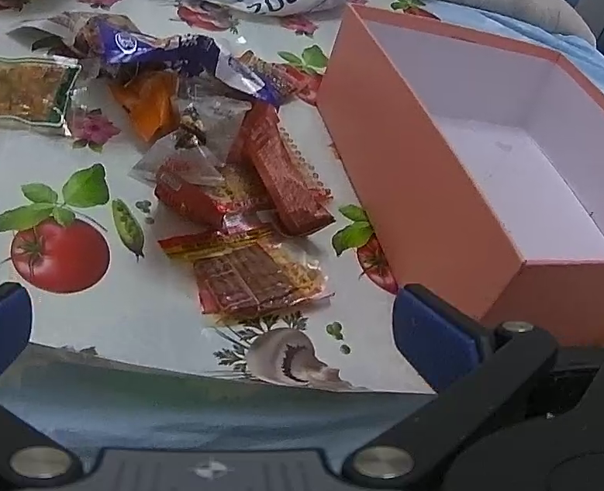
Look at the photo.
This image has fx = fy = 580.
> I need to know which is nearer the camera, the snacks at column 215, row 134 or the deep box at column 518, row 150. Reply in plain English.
The snacks, I think.
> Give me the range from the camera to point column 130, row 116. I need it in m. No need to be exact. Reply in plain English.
It's roughly 0.48m from the lens.
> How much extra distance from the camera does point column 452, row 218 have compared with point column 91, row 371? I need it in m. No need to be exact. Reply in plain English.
My estimate is 0.08m.
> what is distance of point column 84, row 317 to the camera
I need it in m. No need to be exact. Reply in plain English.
Close to 0.34m.
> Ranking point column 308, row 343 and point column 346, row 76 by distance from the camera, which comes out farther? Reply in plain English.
point column 346, row 76
